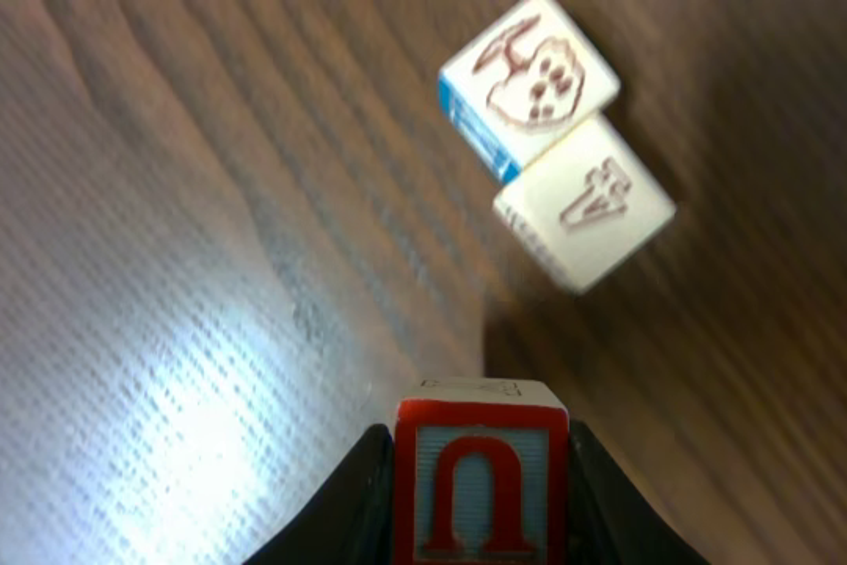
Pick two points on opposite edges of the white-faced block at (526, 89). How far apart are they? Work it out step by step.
Physical size ≈ 3.0 cm
Edge pixels: (481, 33), (564, 136)
Size in the image = √((564 − 481)² + (136 − 33)²) = 132 px
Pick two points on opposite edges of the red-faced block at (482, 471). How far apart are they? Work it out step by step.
Physical size ≈ 2.7 cm
Edge pixels: (396, 471), (565, 471)
Size in the image = 565 − 396 = 169 px
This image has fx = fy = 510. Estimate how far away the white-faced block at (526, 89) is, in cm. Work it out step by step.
Depth = focal length × physical size / size in the image = 510 × 3.0 / 132 = 11.6 cm
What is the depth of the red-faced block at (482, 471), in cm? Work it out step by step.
Depth = focal length × physical size / size in the image = 510 × 2.7 / 169 = 8.1 cm
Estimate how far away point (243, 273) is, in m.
0.145
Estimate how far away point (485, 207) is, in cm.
14.6
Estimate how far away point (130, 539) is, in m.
0.148
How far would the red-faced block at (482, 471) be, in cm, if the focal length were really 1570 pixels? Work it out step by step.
Depth = focal length × physical size / size in the image = 1570 × 2.7 / 169 = 25.1 cm
